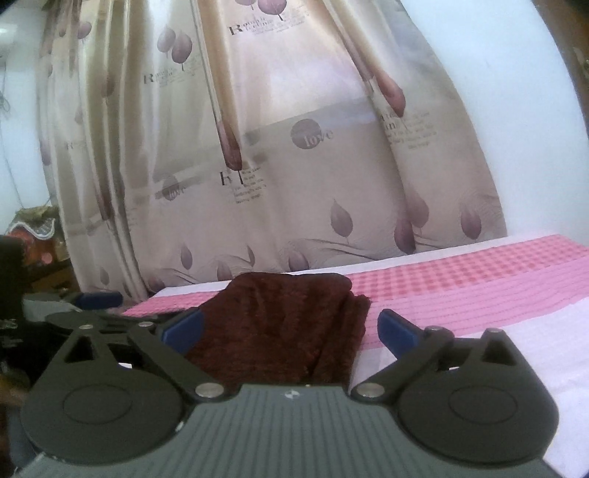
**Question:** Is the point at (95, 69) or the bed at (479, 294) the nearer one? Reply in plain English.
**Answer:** the bed at (479, 294)

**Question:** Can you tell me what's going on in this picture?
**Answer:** A two-fingered gripper is in front of a dark brown piece of fabric on a bed, with a patterned curtain hanging behind it.

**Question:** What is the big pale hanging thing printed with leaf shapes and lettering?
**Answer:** It is a curtain.

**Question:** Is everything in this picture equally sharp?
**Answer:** No, the dark object at the left edge is blurry, while the middle of the picture is fairly clear.

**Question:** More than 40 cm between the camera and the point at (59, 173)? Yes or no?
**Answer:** Yes

